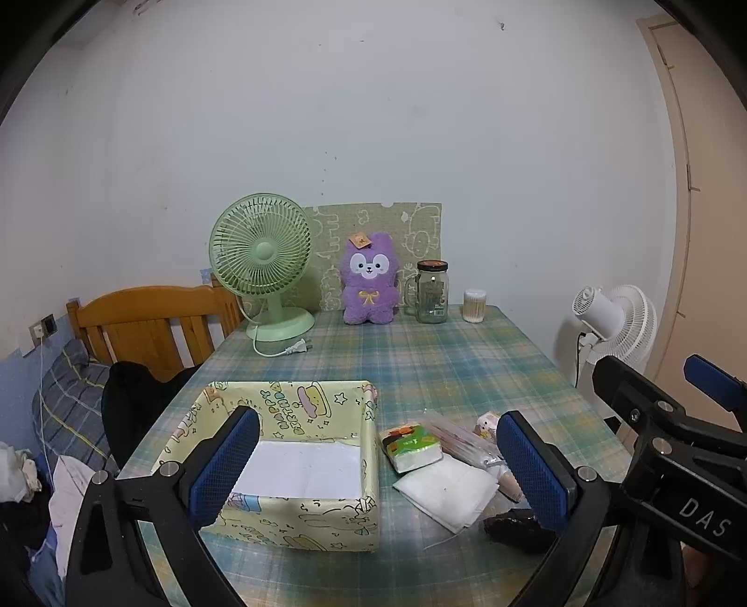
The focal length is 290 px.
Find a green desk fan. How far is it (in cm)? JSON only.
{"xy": [260, 239], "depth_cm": 49.5}
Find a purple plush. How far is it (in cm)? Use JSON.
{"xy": [369, 268], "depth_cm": 65.1}
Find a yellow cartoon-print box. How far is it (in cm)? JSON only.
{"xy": [299, 412], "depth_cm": 30.6}
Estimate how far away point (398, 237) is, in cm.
70.3
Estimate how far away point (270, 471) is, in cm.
28.4
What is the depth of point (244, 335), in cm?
64.7
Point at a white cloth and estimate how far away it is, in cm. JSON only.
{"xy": [449, 490], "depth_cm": 24.3}
